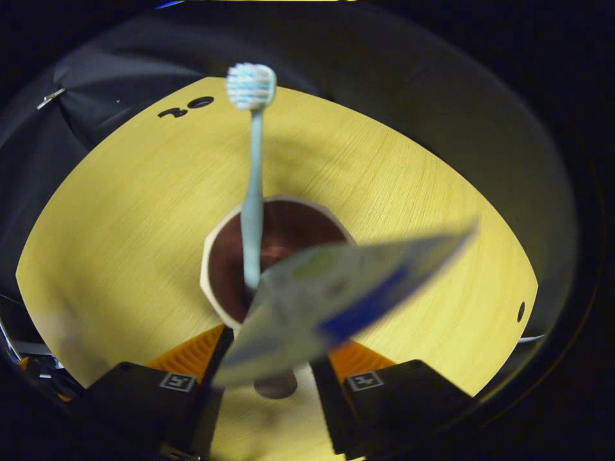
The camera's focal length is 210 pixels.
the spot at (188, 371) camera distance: 62 millimeters
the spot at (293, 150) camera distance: 257 millimeters
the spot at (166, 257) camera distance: 183 millimeters
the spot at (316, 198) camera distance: 234 millimeters
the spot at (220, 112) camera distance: 278 millimeters
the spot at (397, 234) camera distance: 233 millimeters
